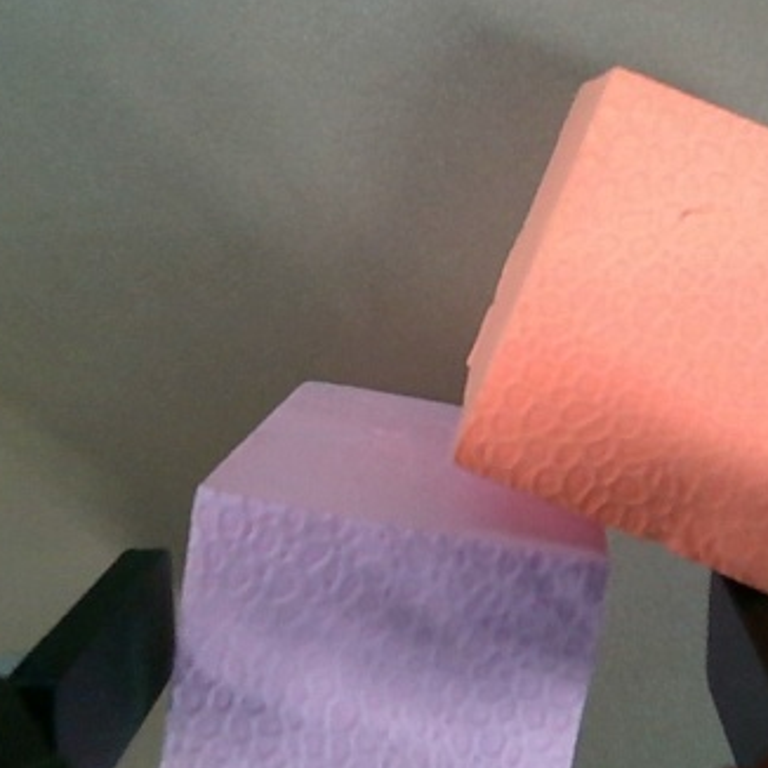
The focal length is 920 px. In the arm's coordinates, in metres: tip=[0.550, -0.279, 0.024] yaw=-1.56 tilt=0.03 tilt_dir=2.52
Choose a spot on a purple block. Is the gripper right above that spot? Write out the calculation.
Purple block: at (389, 613)
Where the gripper would land: (442, 605)
Error right in the picture ≈ -0.004 m
Error up in the picture ≈ 0.017 m
Picture right, in the arm's axes = (cos(yaw), sin(yaw)) = (cos(-1.56), sin(-1.56)) = (0.011, -1.000)
Picture up, in the arm's axes = (-sin(yaw), cos(yaw)) = (1.000, 0.011)
Move = error right × picture right + error up × picture up = -0.004 × (0.011, -1.000) + 0.017 × (1.000, 0.011) = (0.017, 0.004) m
Goal = tip + move = (0.550, -0.279) + (0.017, 0.004) = (0.567, -0.275) m
Distance to move = √(0.017² + 0.004²) = 0.017 m
Lined up (within 0.02 m)? 0.017 < 0.02, so yes
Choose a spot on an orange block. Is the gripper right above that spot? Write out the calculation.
Orange block: at (731, 321)
Where the gripper would land: (442, 605)
Error right in the picture ≈ 0.044 m
Error up in the picture ≈ 0.058 m
Picture right, in the arm's axes = (cos(yaw), sin(yaw)) = (cos(-1.56), sin(-1.56)) = (0.011, -1.000)
Picture up, in the arm's axes = (-sin(yaw), cos(yaw)) = (1.000, 0.011)
Move = error right × picture right + error up × picture up = 0.044 × (0.011, -1.000) + 0.058 × (1.000, 0.011) = (0.058, -0.043) m
Goal = tip + move = (0.550, -0.279) + (0.058, -0.043) = (0.608, -0.322) m
Distance to move = √(0.058² + (-0.043)²) = 0.072 m
Lined up (within 0.02 m)? 0.072 ≥ 0.02, so no
